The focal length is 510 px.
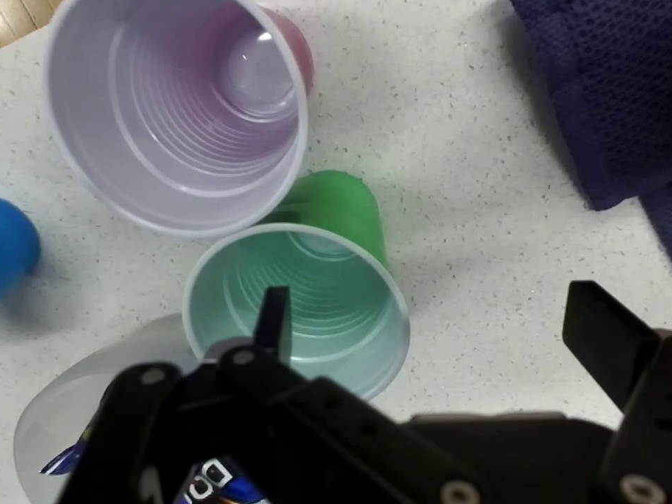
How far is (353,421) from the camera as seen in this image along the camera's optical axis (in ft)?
0.288

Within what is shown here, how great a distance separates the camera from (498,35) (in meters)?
0.261

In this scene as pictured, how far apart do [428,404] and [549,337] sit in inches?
3.83

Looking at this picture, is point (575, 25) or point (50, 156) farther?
point (50, 156)

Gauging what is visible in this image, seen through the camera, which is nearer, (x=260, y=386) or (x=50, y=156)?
(x=260, y=386)

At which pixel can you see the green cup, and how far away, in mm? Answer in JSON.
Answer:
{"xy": [345, 211], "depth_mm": 230}

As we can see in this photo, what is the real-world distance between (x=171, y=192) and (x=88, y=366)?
0.522 ft

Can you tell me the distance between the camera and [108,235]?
13.39 inches

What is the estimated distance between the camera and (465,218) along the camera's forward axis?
12.04 inches

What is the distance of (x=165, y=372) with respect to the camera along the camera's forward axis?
0.109m

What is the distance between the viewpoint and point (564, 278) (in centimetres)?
31.5

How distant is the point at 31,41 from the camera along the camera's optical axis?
290mm

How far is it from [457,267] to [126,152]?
20.3 centimetres

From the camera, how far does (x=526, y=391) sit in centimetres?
35.6

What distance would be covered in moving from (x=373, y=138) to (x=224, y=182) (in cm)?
10.5

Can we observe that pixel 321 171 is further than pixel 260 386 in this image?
Yes

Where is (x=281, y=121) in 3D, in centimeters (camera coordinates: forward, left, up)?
(28.0, 3.0, 7.1)

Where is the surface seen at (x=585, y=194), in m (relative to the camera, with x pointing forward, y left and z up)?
(0.291, -0.140, 0.032)
